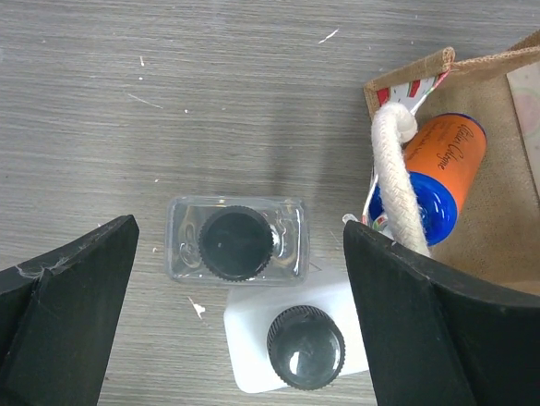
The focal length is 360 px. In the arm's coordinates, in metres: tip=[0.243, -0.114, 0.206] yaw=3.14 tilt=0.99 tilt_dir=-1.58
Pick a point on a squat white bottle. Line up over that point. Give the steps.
Squat white bottle: pixel (294, 336)
Spot straight below the gripper: (239, 226)
Gap right in the image ~ 0.025 m
Gap up in the image ~ -0.048 m
Image right, in the arm's axes = (cos(yaw), sin(yaw)) = (cos(3.14), sin(3.14)) = (-1.000, 0.002)
Image up, in the arm's axes = (-sin(yaw), cos(yaw)) = (-0.002, -1.000)
Move = gap right * image right + gap up * image up = 0.025 * (-1.000, 0.002) + (-0.048) * (-0.002, -1.000) = (-0.025, 0.048) m
Target = tip + move = (0.243, -0.114) + (-0.025, 0.048) = (0.218, -0.066) m
Length of the move = sqrt((-0.025)**2 + 0.048**2) = 0.054 m
Already lined up (within 0.02 m)? 0.054 >= 0.02, so no
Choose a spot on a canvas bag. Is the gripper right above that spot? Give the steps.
Canvas bag: pixel (494, 241)
Spot straight below the gripper: (239, 226)
Gap right in the image ~ 0.238 m
Gap up in the image ~ -0.013 m
Image right, in the arm's axes = (cos(yaw), sin(yaw)) = (cos(3.14), sin(3.14)) = (-1.000, 0.002)
Image up, in the arm's axes = (-sin(yaw), cos(yaw)) = (-0.002, -1.000)
Move = gap right * image right + gap up * image up = 0.238 * (-1.000, 0.002) + (-0.013) * (-0.002, -1.000) = (-0.238, 0.013) m
Target = tip + move = (0.243, -0.114) + (-0.238, 0.013) = (0.005, -0.101) m
Length of the move = sqrt((-0.238)**2 + 0.013**2) = 0.238 m
Lined up (within 0.02 m)? 0.238 >= 0.02, so no
